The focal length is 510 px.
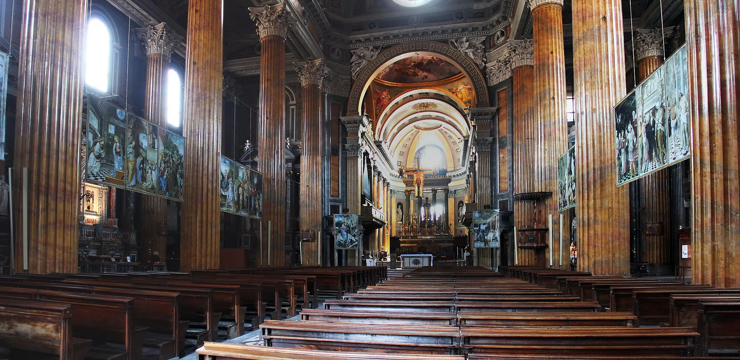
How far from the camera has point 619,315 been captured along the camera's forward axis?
3779 mm

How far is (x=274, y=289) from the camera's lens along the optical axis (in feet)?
24.5

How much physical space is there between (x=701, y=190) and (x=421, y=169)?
47637 mm

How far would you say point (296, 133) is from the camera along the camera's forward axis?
25834 millimetres

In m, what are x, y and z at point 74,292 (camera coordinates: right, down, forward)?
(-2.84, 1.08, 4.92)

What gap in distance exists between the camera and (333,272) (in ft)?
36.2

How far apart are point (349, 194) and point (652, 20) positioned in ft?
49.5

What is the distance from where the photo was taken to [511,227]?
2078 centimetres

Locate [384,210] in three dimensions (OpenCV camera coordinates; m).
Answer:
(1.30, 2.61, 44.31)

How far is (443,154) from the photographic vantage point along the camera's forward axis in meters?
54.1

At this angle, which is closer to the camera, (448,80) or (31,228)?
(31,228)

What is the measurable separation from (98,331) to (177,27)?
18.6m

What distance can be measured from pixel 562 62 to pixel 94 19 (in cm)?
1488

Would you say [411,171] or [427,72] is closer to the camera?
[427,72]

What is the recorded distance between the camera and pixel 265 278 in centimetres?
821

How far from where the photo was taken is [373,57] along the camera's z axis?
1028 inches

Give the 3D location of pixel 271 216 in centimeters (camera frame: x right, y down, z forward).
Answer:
(-322, 120, 1668)

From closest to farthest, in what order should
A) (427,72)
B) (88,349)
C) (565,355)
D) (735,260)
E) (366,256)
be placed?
(565,355)
(88,349)
(735,260)
(366,256)
(427,72)

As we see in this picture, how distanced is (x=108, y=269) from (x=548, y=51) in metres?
14.1

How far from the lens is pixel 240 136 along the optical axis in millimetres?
25897

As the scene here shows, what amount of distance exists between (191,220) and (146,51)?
394 inches

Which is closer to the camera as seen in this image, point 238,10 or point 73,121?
point 73,121

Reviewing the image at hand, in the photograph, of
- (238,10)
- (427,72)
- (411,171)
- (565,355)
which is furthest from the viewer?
(411,171)
